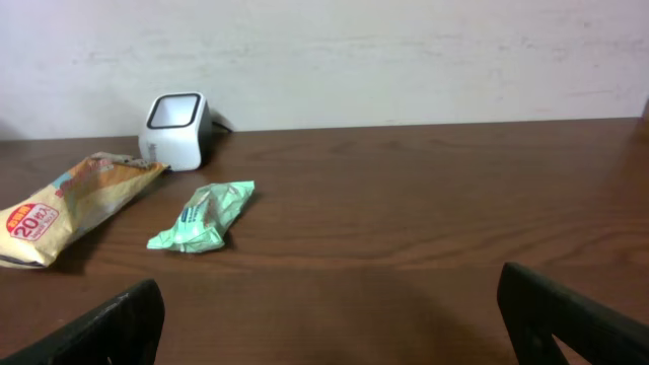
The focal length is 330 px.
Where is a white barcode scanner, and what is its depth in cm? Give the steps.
Location: (174, 140)
Endpoints: (141, 131), (211, 131)
Size in the image = 211 - 141 = 70 px
Actual size ≈ 10.1 cm
Distance = focal length · actual size / size in the image = 330 · 10.1 / 70 = 47.6 cm
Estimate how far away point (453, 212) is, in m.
0.38
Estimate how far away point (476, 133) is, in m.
0.56
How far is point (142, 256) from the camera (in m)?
0.34
